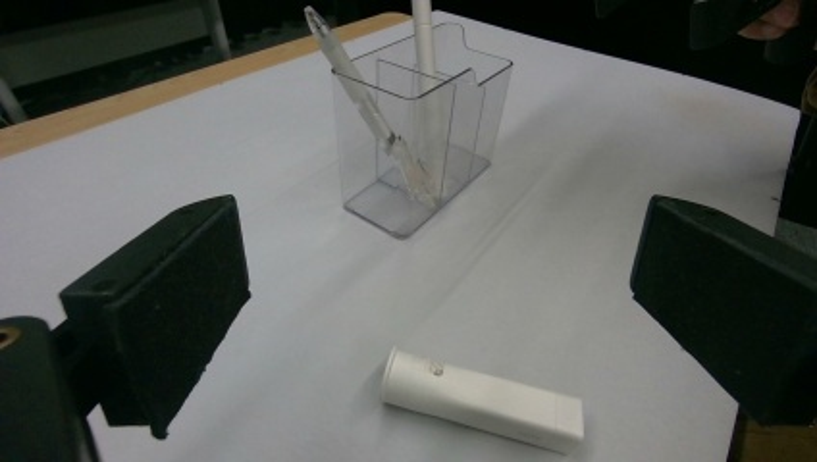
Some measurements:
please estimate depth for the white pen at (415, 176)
Estimated at 26 centimetres.
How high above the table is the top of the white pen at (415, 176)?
Its top is 12 centimetres up.
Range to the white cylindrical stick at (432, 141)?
The camera is 25 centimetres from the white cylindrical stick at (432, 141).
